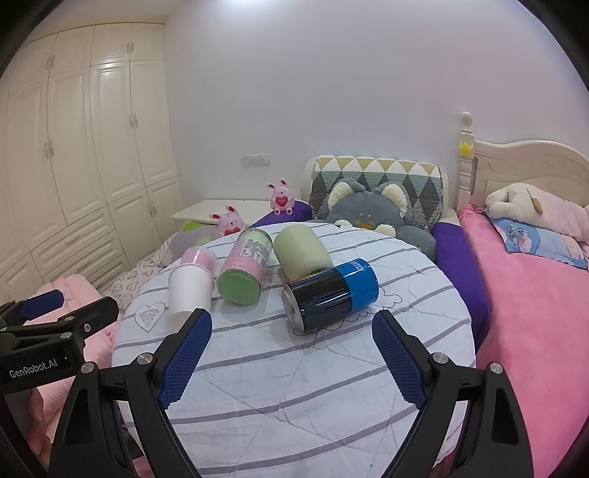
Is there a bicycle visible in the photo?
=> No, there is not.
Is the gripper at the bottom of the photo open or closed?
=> The gripper is open.
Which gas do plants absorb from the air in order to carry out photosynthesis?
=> Carbon dioxide
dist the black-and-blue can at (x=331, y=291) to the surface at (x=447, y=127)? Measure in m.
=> 1.11
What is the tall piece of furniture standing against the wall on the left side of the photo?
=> It is a white wardrobe with several doors.
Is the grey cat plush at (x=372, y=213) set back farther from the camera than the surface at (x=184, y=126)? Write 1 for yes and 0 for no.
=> 0
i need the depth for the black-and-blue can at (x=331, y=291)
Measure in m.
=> 0.25
